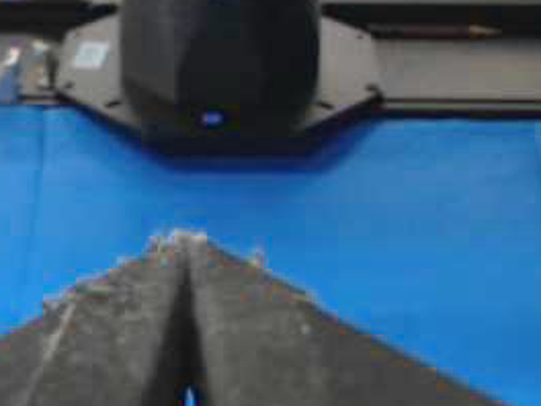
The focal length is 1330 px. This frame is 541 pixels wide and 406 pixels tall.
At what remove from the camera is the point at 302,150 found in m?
0.776

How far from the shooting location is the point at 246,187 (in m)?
0.743

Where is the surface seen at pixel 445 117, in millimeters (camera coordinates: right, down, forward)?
(107, -52, 823)

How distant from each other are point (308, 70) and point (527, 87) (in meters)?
0.156

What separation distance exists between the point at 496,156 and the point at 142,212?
0.699 feet

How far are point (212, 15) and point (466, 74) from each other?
0.204 metres

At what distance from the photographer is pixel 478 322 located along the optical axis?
0.642 metres

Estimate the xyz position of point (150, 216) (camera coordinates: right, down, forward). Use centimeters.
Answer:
(-6.4, 0.7, 71.4)

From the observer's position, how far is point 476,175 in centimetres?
76.2

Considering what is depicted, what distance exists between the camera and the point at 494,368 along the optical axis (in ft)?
2.008

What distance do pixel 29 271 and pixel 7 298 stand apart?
24 millimetres

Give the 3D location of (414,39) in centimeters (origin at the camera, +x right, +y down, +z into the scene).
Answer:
(9.9, -11.2, 92.8)

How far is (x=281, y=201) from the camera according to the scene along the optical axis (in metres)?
0.731

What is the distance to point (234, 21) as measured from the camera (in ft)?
2.487

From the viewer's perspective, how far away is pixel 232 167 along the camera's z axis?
761 mm

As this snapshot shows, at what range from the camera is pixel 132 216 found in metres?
0.714
